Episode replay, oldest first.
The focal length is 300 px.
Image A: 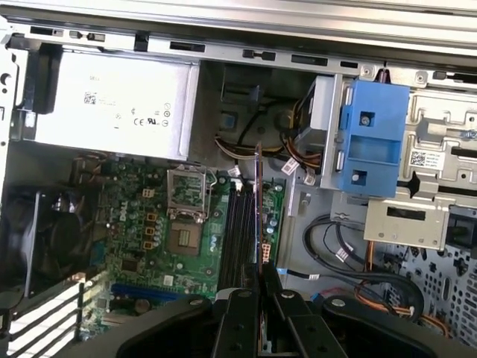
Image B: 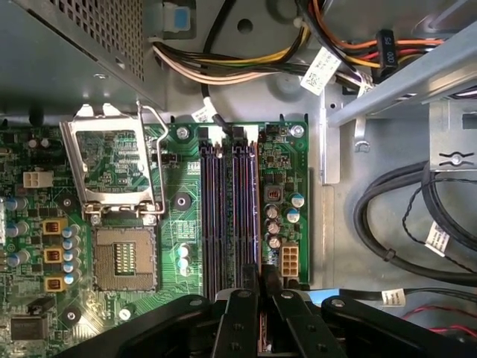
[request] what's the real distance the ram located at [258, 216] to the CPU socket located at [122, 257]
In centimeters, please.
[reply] About 9.3 centimetres
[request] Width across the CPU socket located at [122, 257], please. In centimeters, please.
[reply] About 4.0 centimetres
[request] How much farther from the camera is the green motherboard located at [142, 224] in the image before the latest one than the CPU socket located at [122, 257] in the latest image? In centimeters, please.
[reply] 19.1 centimetres
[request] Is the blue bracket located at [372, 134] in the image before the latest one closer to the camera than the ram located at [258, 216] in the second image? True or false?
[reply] False
